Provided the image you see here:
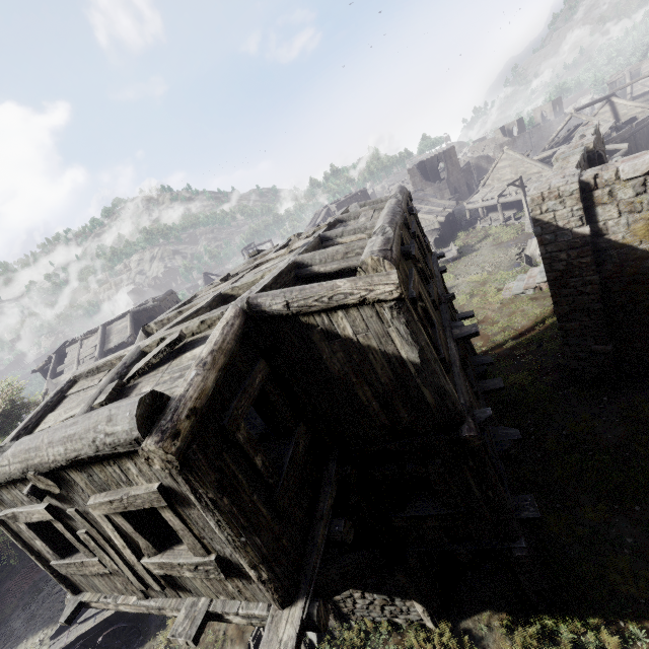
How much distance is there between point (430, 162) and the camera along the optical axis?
5728 cm

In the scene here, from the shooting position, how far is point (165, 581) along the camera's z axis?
460cm

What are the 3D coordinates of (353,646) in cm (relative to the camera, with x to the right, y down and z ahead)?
(67, 752, 757)

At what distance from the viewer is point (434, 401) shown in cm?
492

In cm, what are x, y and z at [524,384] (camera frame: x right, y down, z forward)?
(845, 255, 1369)

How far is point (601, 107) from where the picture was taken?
34.9m

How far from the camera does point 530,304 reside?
61.7ft

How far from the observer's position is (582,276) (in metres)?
10.4

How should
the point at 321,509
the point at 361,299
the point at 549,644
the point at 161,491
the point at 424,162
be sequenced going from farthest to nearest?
1. the point at 424,162
2. the point at 549,644
3. the point at 321,509
4. the point at 361,299
5. the point at 161,491

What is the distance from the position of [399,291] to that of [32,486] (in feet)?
17.8

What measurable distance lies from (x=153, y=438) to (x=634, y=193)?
1244 cm

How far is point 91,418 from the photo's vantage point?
11.6 feet

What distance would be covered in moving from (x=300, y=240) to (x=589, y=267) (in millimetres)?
8997

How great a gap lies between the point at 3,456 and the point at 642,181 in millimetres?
14458

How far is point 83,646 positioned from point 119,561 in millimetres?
9953

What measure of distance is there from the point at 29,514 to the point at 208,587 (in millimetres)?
2807

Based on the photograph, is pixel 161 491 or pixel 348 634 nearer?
pixel 161 491

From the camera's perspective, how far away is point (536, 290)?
19.8 metres

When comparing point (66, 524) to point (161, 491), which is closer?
point (161, 491)

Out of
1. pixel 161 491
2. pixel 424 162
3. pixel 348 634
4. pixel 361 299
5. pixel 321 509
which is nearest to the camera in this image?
pixel 161 491

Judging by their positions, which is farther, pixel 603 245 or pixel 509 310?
pixel 509 310

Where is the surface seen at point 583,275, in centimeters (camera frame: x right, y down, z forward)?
(824, -156, 1032)

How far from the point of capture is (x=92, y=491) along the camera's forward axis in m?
4.04
